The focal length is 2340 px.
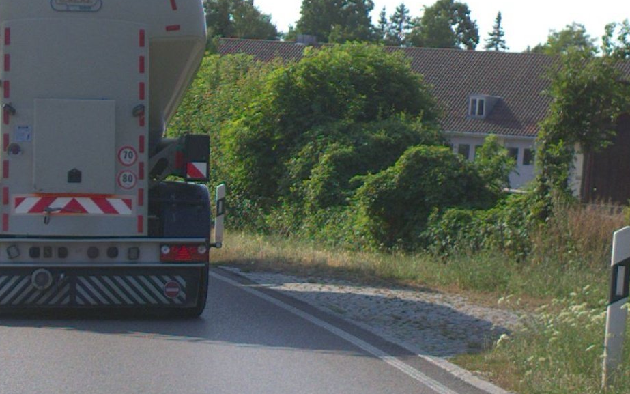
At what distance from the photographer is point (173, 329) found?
20131mm

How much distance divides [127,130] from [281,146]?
70.3ft

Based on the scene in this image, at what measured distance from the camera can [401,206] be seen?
35.8 metres

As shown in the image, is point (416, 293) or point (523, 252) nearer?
point (416, 293)

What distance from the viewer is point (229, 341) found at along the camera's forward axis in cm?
1905

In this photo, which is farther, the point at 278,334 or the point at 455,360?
the point at 278,334

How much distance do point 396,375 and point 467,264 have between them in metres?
12.2

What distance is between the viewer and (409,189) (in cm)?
3557

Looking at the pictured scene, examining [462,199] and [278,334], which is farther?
[462,199]

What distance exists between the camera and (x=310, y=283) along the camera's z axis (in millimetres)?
27425

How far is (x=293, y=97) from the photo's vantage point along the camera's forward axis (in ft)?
137

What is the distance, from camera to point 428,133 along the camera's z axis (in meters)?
40.7

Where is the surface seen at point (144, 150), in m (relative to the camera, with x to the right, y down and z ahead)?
(-1.53, -0.41, 20.90)

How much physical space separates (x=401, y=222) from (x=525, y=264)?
7.88 meters

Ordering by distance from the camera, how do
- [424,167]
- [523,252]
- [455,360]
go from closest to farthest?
[455,360] → [523,252] → [424,167]

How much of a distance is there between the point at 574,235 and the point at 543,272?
11.7 ft

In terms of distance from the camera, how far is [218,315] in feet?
70.1

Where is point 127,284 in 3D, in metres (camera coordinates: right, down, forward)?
(-1.66, 0.77, 20.69)

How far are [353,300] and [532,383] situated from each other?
31.4ft

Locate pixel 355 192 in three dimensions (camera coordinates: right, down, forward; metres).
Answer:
(0.68, -0.07, 39.81)

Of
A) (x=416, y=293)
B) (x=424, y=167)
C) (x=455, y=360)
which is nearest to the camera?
(x=455, y=360)

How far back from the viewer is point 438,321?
72.6ft

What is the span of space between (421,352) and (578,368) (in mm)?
2797
